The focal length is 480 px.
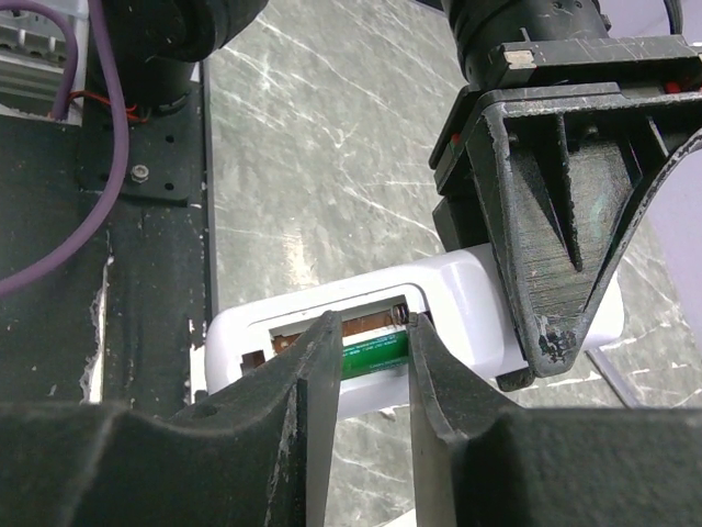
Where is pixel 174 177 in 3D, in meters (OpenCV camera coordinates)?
(-0.126, -0.062, 0.352)

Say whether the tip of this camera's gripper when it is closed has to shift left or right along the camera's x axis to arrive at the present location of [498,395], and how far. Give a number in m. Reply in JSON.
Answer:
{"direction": "right", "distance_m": 0.019}

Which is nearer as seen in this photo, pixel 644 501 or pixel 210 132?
pixel 644 501

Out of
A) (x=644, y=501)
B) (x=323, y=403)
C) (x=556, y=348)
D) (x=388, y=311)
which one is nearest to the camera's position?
(x=644, y=501)

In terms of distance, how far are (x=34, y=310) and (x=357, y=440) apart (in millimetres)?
224

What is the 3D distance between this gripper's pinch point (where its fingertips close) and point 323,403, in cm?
4.1

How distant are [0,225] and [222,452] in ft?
1.017

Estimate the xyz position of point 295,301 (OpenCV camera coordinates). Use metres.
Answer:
(-0.018, 0.012, 0.159)

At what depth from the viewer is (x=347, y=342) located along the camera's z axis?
15.3 centimetres

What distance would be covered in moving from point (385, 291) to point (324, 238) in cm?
25.6

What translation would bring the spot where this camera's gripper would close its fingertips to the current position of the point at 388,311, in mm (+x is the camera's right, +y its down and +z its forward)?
(6, -2, 10)

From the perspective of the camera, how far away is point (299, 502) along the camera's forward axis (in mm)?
87

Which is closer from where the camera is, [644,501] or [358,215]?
[644,501]

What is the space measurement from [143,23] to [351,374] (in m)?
0.237

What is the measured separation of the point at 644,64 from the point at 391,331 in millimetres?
126

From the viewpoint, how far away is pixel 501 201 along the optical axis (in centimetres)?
14.1

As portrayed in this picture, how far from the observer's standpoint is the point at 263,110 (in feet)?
1.402

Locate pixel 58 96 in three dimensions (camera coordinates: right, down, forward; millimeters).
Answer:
(-195, -112, 333)

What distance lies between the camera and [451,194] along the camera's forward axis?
18.8cm

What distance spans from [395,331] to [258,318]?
4.5cm

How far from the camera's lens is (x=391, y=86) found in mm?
531

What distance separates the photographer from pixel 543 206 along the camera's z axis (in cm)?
14.9

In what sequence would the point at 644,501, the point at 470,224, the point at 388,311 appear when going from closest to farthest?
the point at 644,501 < the point at 388,311 < the point at 470,224

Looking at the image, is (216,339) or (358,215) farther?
(358,215)

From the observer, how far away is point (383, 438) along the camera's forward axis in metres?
0.366

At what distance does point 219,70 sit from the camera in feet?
1.378

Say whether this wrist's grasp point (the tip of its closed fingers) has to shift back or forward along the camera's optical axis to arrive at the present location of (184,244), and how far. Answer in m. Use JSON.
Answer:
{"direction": "forward", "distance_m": 0.195}
